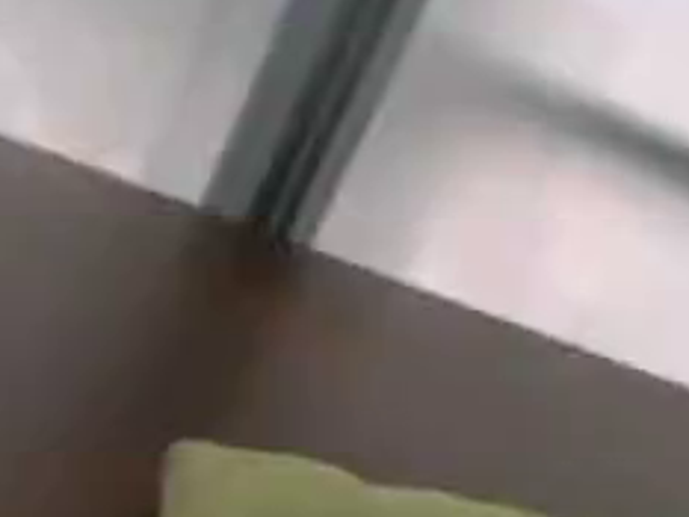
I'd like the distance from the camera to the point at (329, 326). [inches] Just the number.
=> 19.1
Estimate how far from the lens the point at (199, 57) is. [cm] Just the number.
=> 73.3
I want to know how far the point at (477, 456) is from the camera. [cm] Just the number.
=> 41.7
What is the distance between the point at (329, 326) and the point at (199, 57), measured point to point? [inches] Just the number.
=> 12.8
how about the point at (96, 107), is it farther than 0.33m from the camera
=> yes
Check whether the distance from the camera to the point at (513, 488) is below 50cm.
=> yes
